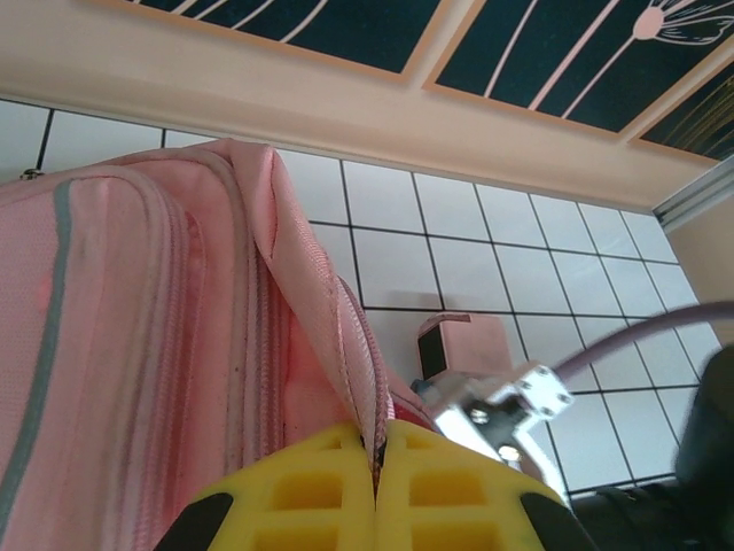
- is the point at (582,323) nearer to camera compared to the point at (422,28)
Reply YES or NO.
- NO
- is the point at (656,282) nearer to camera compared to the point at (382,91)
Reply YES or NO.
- NO
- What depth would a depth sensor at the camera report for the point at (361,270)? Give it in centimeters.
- 49.1 centimetres
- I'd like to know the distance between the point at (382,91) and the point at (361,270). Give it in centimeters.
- 20.5 centimetres
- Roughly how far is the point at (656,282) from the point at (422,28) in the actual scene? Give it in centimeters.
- 53.6 centimetres
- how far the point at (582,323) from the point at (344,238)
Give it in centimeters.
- 33.5 centimetres
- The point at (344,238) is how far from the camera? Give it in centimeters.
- 50.3 centimetres
